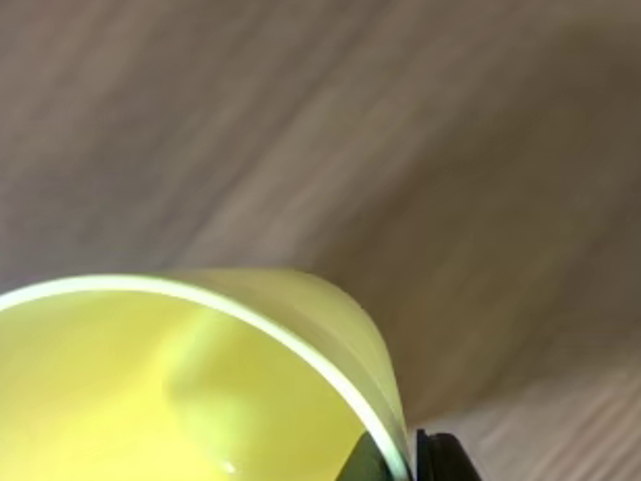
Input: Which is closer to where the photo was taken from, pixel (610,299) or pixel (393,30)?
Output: Pixel (610,299)
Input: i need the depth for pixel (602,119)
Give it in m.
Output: Approximately 0.161 metres
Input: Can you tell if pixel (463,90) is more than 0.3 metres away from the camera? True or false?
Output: False
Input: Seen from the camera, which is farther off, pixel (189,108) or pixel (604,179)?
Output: Pixel (189,108)
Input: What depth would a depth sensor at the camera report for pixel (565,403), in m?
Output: Approximately 0.159 metres
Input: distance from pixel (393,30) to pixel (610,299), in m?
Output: Approximately 0.095 metres
